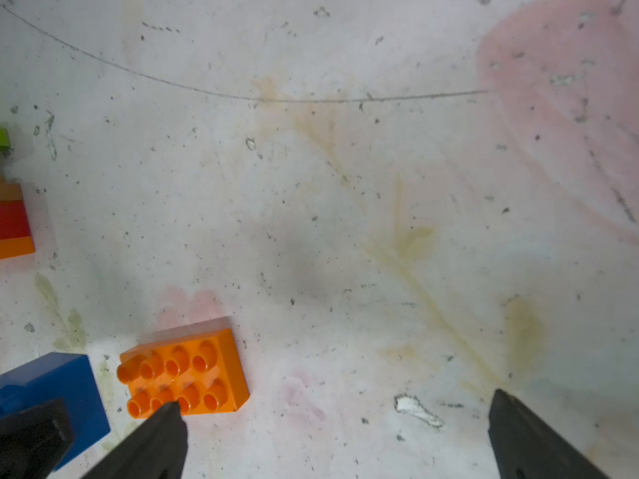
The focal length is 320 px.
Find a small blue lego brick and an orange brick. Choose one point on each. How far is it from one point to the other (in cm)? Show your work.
Small blue lego brick: at (58, 374), depth ≈ 11.8 cm
Orange brick: at (185, 370), depth ≈ 14.2 cm
Difference in the image plane ≈ 3.7 cm
Depth difference = 14.2 - 11.8 = 2.4 cm
Distance = √(difference in the image plane² + depth difference²) = √(3.7² + 2.4²) = 4.4 cm
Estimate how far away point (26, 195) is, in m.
0.18
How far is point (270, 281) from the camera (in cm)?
13.4
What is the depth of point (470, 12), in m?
0.10
